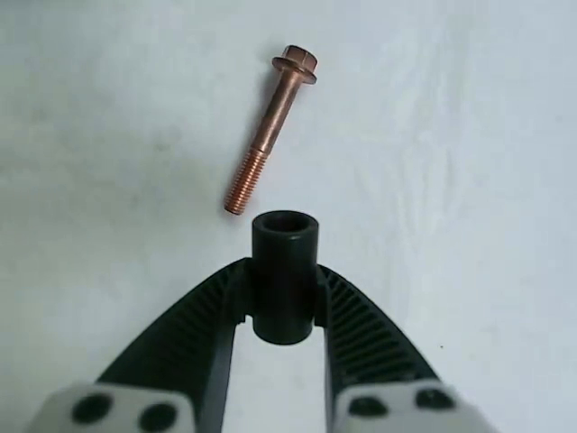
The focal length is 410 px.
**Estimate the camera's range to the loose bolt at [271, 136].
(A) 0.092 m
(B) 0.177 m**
B

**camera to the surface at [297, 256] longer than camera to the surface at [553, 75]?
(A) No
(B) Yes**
A

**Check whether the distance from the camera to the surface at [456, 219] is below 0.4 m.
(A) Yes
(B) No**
A

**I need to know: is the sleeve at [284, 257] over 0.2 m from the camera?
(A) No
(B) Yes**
A

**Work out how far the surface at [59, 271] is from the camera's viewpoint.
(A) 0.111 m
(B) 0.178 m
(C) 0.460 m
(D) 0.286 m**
B

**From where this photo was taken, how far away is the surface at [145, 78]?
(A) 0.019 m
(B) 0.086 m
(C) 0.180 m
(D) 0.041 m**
C

